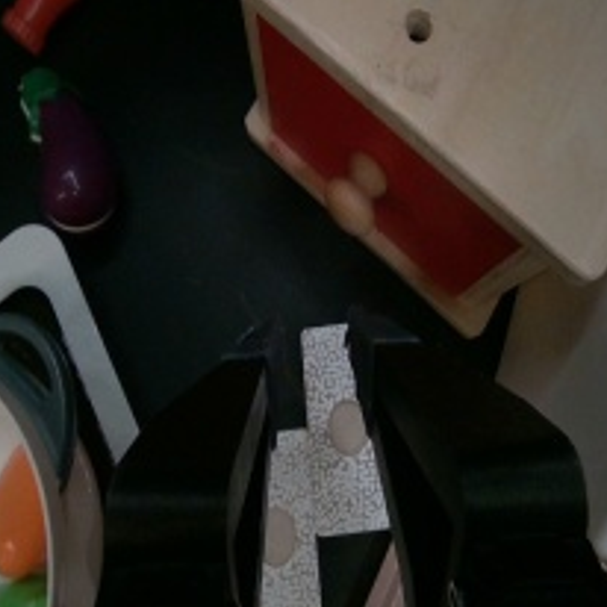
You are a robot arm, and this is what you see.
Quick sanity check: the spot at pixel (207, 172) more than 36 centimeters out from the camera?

no

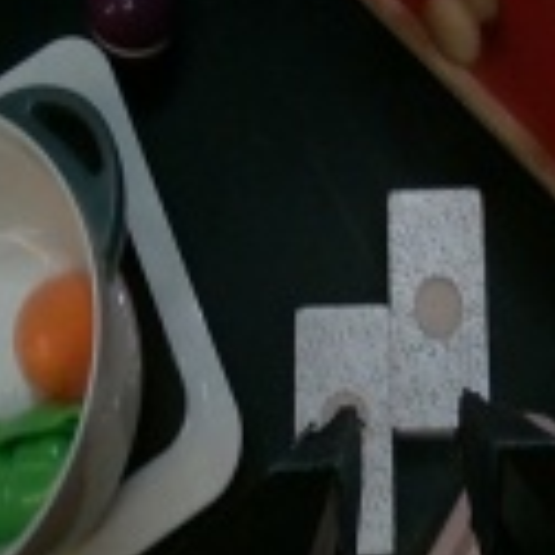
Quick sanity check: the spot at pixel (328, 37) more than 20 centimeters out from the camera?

yes

